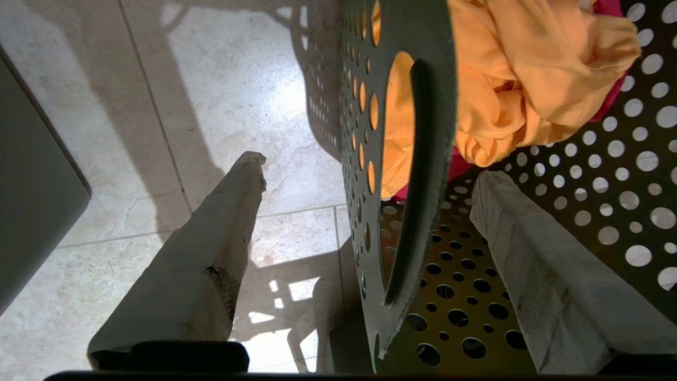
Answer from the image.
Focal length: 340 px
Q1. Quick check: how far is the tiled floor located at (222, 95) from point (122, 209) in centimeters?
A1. Roughly 23.3 cm

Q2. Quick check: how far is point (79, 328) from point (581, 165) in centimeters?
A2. Roughly 74.0 cm

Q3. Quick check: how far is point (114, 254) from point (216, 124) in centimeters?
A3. Roughly 26.5 cm

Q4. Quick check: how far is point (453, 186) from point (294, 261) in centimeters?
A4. Roughly 29.3 cm

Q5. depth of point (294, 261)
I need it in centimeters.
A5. Roughly 59.5 cm

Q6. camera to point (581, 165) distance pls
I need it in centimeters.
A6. Roughly 33.9 cm

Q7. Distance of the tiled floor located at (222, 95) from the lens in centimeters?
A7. Roughly 45.7 cm

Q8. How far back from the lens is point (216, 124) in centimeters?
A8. Roughly 47.8 cm

